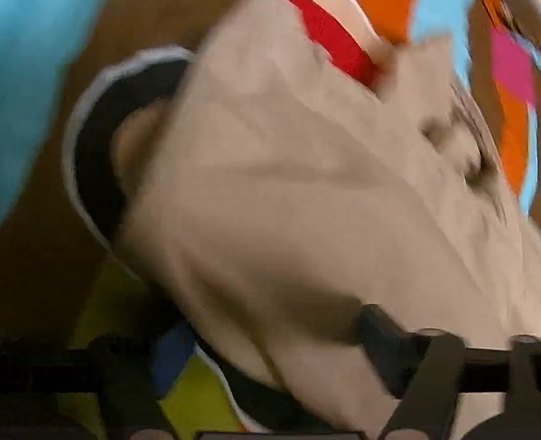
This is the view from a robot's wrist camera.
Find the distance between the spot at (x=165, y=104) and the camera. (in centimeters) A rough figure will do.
The camera is 17 centimeters from the spot at (x=165, y=104).
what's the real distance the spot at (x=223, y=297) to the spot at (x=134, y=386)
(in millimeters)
approx 63 millimeters
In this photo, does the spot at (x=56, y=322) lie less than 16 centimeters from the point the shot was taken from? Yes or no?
yes
